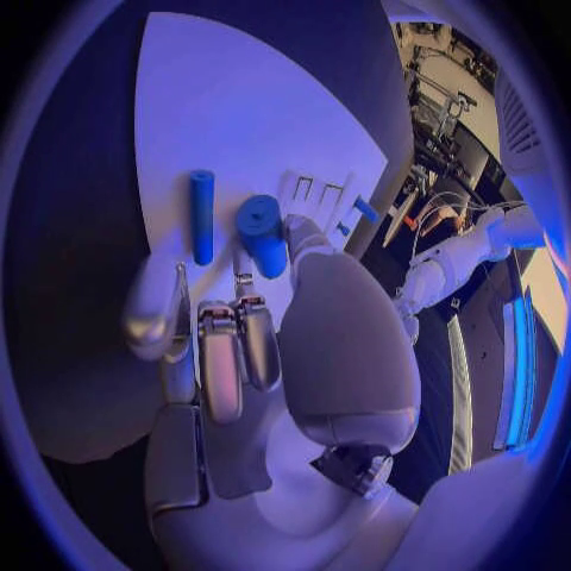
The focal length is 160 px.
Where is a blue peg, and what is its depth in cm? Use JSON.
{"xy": [202, 213], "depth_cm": 8.1}
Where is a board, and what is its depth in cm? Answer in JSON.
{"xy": [237, 108], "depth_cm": 6.9}
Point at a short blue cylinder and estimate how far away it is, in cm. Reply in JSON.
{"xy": [262, 232], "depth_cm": 11.1}
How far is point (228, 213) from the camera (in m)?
0.111
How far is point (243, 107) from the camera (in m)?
0.071
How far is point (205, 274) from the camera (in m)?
0.127
